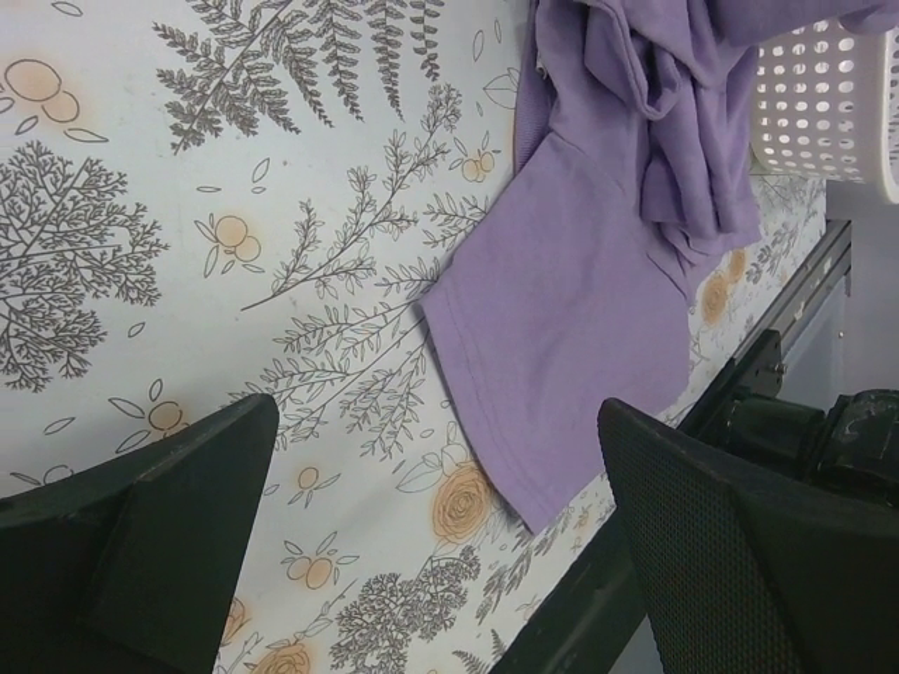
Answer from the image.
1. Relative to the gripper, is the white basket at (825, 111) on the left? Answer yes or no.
no
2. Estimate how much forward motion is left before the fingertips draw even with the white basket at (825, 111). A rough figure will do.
0.24 metres
